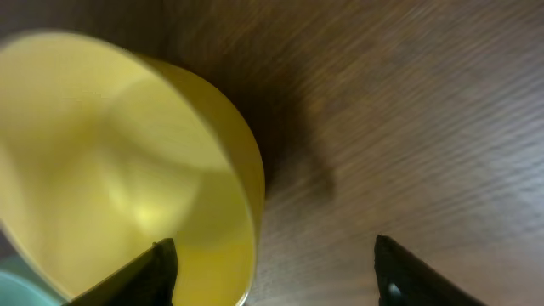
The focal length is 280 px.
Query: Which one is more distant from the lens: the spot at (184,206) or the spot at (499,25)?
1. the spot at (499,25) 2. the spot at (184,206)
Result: 2
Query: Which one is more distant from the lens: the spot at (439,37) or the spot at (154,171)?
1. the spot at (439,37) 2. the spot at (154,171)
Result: 2
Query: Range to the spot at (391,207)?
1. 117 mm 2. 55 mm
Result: 1
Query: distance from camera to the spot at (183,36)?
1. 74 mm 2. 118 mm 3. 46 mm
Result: 2
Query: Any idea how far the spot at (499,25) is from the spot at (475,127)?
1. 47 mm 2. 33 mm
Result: 2
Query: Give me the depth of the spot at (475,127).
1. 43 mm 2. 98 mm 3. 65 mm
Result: 2
